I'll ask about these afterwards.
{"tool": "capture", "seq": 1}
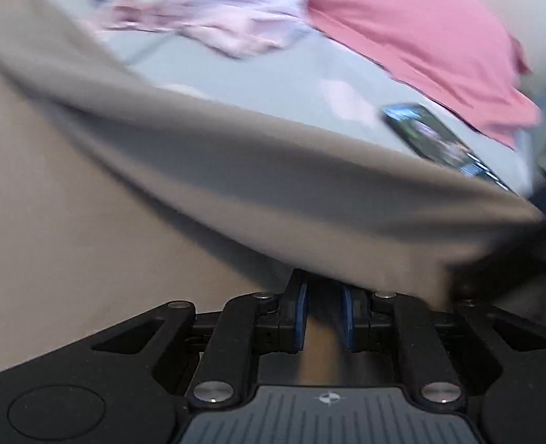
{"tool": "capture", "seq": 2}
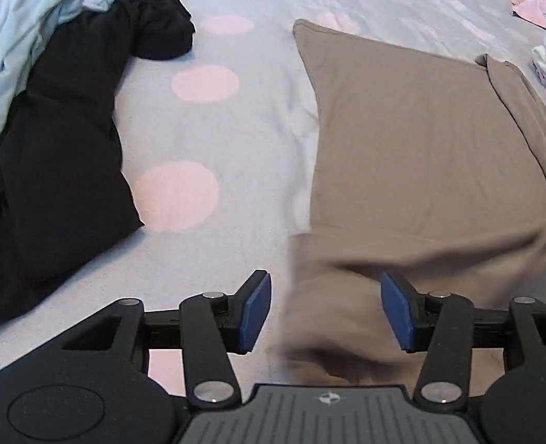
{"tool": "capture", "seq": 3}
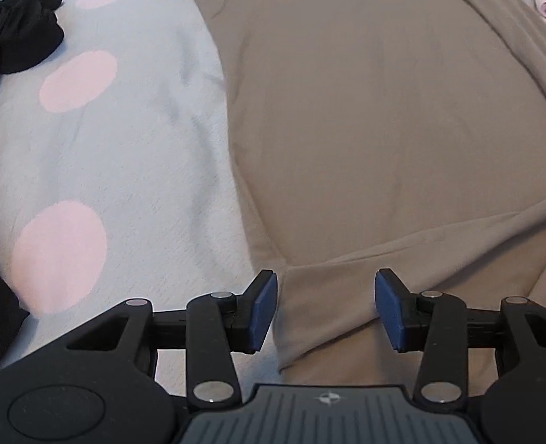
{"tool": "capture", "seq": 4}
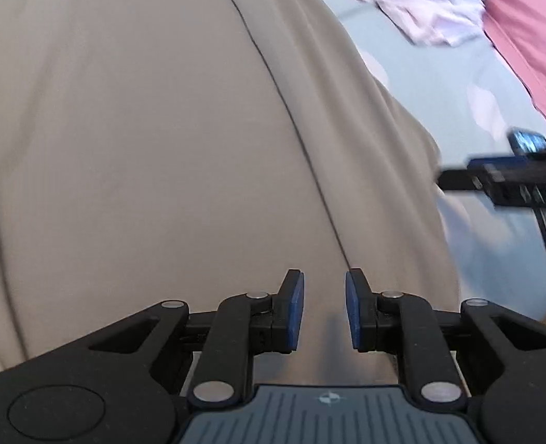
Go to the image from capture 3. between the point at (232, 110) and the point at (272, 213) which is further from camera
The point at (232, 110).
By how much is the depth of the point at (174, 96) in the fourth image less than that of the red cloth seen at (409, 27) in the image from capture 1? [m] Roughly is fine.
0.23 m.
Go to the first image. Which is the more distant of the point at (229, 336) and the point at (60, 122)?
The point at (60, 122).
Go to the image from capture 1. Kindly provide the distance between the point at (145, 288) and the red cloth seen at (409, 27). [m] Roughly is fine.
0.49 m.
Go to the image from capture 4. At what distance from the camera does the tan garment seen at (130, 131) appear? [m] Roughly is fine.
0.22 m.
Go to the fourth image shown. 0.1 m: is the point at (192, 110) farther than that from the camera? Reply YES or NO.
YES.
